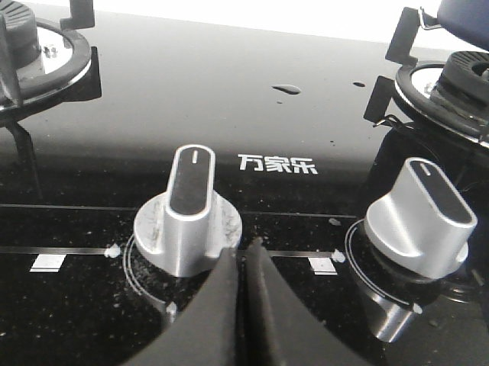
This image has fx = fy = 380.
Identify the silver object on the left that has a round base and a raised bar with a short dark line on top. It is a stove control knob.
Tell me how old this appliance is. I can't tell its age from a photo.
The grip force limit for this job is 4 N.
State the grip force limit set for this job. 4 N.
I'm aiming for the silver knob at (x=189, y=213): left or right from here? left
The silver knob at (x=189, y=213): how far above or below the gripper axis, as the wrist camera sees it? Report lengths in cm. up 1.4 cm
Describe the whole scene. A glossy black gas stovetop fills the view, with two silver control knobs at the front and a burner partly visible on each side. White Chinese lettering is printed on the surface, and a dark blue object is partly in view at the top right. Dark gripper fingers reach in from the bottom edge.
